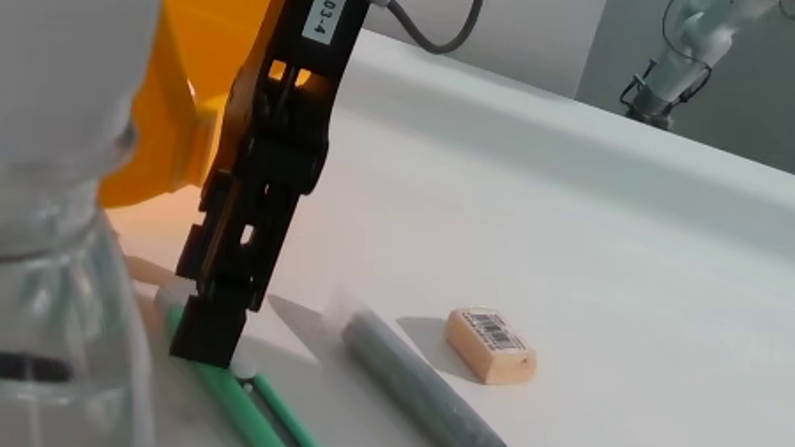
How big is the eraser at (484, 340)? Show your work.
Actual size: about 3.6 cm
Edge pixels: (457, 310), (522, 382)
Size in the image = sqrt((522 - 457)^2 + (382 - 310)^2) = 97 px
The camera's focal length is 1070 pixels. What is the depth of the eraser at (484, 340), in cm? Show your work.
Distance = focal length * actual size / size in the image = 1070 * 3.6 / 97 = 39.7 cm
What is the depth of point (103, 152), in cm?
10.1
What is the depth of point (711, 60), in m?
1.953
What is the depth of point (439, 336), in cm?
41.4
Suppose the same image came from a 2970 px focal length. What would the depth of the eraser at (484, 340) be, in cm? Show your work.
Distance = focal length * actual size / size in the image = 2970 * 3.6 / 97 = 110.2 cm
